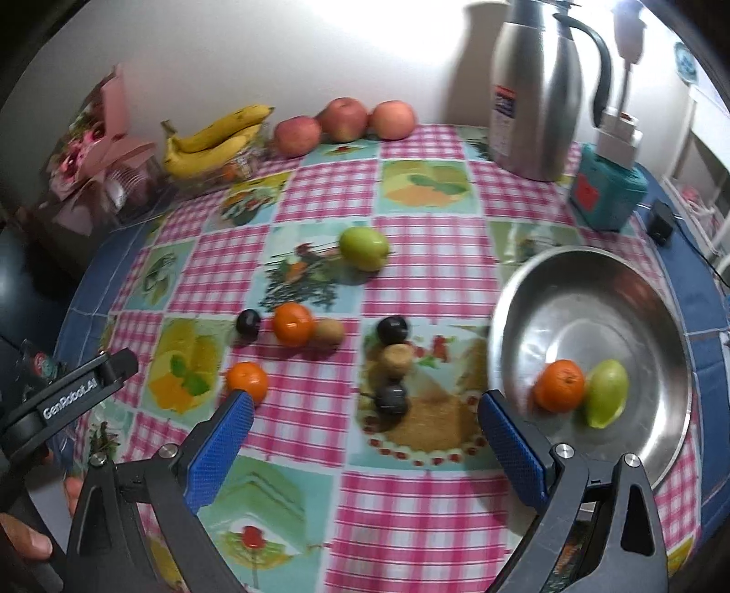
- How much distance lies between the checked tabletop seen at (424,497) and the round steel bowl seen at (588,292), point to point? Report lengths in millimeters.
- 231 millimeters
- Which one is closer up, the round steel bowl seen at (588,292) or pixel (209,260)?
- The round steel bowl seen at (588,292)
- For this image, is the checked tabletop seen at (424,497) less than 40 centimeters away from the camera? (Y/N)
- Y
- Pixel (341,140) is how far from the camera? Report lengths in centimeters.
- 38.2 centimeters
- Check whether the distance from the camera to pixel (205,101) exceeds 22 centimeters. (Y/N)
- Y
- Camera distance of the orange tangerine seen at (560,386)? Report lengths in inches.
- 5.9 inches
